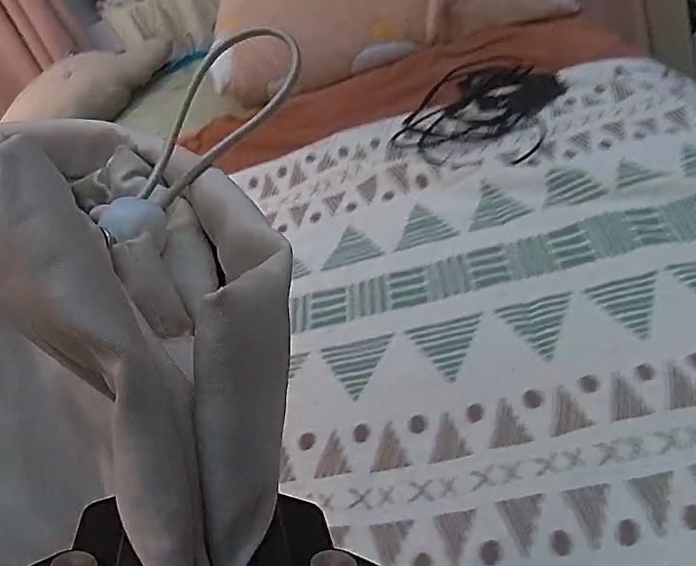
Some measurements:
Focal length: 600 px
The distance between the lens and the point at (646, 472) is 31.5 centimeters.
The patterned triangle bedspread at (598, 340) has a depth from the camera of 40.0 centimeters.
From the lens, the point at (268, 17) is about 96.5 centimeters away.
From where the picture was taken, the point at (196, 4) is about 147.2 centimeters away.
